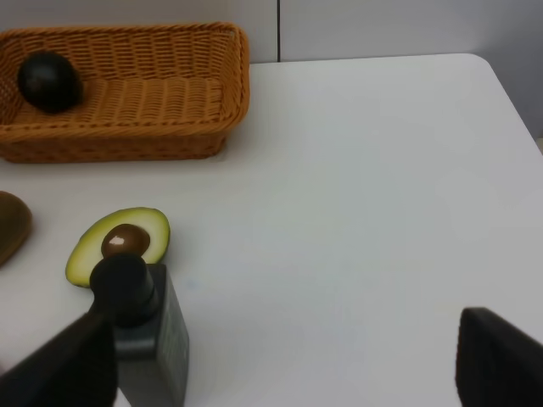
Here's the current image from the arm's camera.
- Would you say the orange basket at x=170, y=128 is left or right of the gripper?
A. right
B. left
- B. left
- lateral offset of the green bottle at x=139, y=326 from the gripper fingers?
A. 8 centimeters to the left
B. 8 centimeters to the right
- A. 8 centimeters to the left
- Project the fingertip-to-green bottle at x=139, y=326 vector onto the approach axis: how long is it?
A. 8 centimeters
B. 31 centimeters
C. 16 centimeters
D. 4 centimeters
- C. 16 centimeters
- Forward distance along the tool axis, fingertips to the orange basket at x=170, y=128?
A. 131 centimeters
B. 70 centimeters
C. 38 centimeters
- C. 38 centimeters
